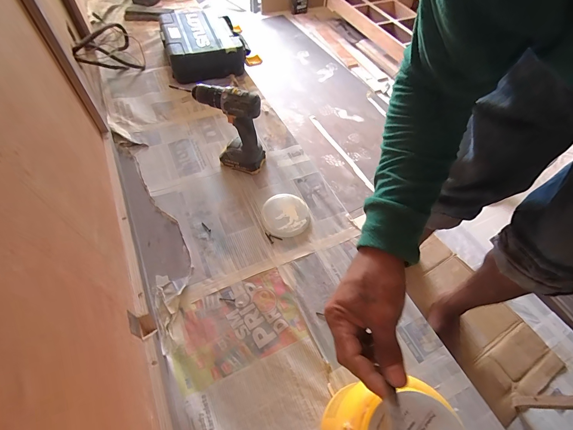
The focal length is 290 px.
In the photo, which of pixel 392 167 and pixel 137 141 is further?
pixel 137 141

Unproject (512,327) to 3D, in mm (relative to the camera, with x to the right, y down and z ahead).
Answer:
(663, 329, 859)

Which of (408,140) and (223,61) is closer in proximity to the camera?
(408,140)

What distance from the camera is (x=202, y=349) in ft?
1.806

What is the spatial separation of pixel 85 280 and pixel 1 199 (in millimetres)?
153

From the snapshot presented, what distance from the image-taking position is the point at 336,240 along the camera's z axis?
0.701 meters

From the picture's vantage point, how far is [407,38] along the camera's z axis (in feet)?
7.069

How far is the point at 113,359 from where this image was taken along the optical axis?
1.298 ft

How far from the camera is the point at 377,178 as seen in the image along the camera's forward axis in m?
0.358

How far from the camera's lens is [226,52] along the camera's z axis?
0.968m

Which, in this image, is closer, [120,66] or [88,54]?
[88,54]

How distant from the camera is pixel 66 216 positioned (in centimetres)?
42.0

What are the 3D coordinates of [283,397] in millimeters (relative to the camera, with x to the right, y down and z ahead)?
(-5, 322, 515)

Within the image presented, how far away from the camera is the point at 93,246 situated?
1.529ft

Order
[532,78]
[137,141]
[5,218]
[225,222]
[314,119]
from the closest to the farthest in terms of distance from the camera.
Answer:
[5,218] → [532,78] → [225,222] → [137,141] → [314,119]

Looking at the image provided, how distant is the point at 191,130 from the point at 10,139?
0.576 metres

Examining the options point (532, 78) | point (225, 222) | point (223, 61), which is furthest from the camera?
point (223, 61)

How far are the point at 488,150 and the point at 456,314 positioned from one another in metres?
0.507

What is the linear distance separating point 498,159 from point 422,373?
404 mm

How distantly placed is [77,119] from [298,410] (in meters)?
0.740

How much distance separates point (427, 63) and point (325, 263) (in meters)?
0.456

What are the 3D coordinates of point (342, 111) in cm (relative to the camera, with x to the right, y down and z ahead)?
(40.4, -74.5, 210.7)

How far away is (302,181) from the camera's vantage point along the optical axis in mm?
790
